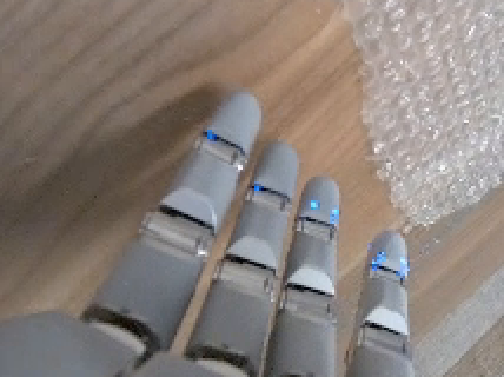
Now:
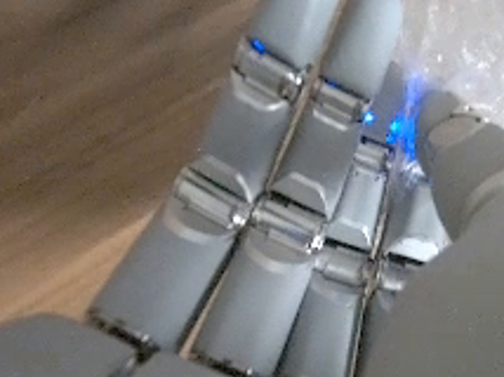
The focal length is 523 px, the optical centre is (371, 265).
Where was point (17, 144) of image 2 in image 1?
[323, 51]
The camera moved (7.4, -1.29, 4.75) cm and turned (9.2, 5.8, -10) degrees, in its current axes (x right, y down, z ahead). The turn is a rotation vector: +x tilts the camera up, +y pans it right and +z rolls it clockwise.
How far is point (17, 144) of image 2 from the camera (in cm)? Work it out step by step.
In image 1: (323, 51)
Lens distortion: small, but non-square pixels can throw off triangulation
Depth by eye ≈ 14.9 cm
